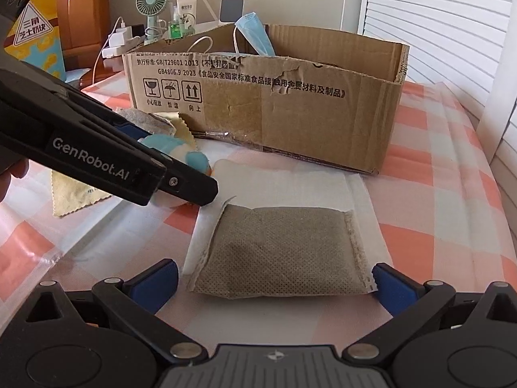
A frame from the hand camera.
Q1. What size is the grey pouch at <266, 251> along its longest edge?
[A] 4.6 cm
[B] 8.1 cm
[C] 2.6 cm
[D] 1.5 cm
A1. [B]

Q2. the depth at the box at <322, 102>?
[A] 41.3 cm
[B] 20.3 cm
[C] 84.1 cm
[D] 10.0 cm
A2. [B]

Q3. From where this photo was taken, how far away is the grey pouch at <266, 251>?
[A] 14.3 cm
[B] 6.3 cm
[C] 21.5 cm
[D] 9.5 cm
A3. [A]

Q4. Let me check the distance from the grey pouch at <266, 251> to the box at <322, 102>.
[A] 5.8 cm
[B] 2.9 cm
[C] 1.5 cm
[D] 11.6 cm
A4. [D]

